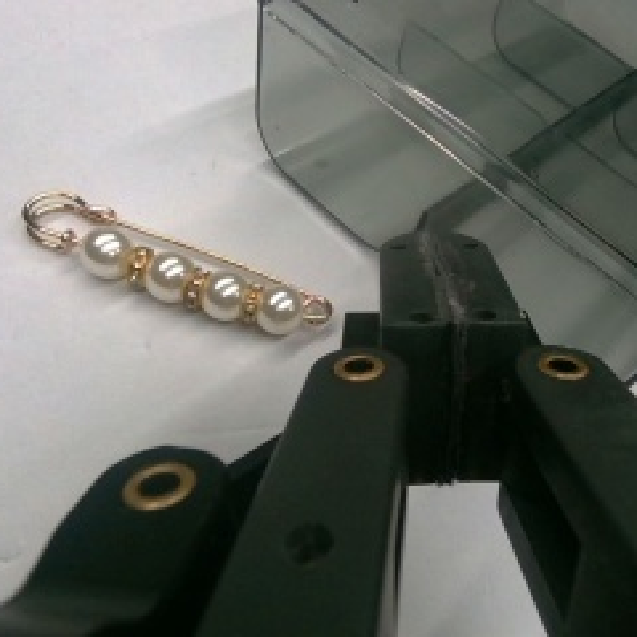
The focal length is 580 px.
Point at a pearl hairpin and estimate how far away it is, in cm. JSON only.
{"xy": [234, 293], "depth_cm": 13.2}
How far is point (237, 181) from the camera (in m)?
0.163
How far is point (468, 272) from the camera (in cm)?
9.9
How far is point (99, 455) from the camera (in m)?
0.113
